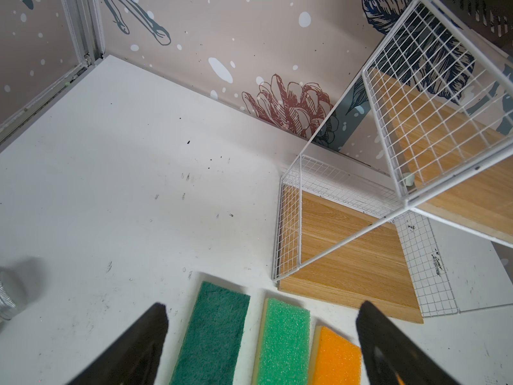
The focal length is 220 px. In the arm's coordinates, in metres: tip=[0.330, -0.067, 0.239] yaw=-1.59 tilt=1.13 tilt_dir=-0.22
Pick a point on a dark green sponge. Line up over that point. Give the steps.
Dark green sponge: pixel (218, 334)
Where the gripper would land: (192, 339)
Gap right in the image: about 0.030 m
Gap up in the image: about 0.005 m
Image right, in the arm's axes = (cos(yaw), sin(yaw)) = (cos(-1.59), sin(-1.59)) = (-0.019, -1.000)
Image up, in the arm's axes = (-sin(yaw), cos(yaw)) = (1.000, -0.019)
Move = gap right * image right + gap up * image up = 0.030 * (-0.019, -1.000) + 0.005 * (1.000, -0.019) = (0.004, -0.030) m
Target = tip + move = (0.330, -0.067) + (0.004, -0.030) = (0.334, -0.097) m
Length of the move = sqrt(0.004^2 + (-0.030)^2) = 0.030 m
Lined up before the move (within 0.02 m)? 0.030 >= 0.02, so no
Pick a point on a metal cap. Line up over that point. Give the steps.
Metal cap: pixel (4, 297)
Where the gripper would land: (192, 339)
Gap right in the image: about -0.175 m
Gap up in the image: about 0.028 m
Image right, in the arm's axes = (cos(yaw), sin(yaw)) = (cos(-1.59), sin(-1.59)) = (-0.019, -1.000)
Image up, in the arm's axes = (-sin(yaw), cos(yaw)) = (1.000, -0.019)
Move = gap right * image right + gap up * image up = -0.175 * (-0.019, -1.000) + 0.028 * (1.000, -0.019) = (0.031, 0.174) m
Target = tip + move = (0.330, -0.067) + (0.031, 0.174) = (0.361, 0.107) m
Length of the move = sqrt(0.031^2 + 0.174^2) = 0.177 m
Lined up before the move (within 0.02 m)? 0.177 >= 0.02, so no
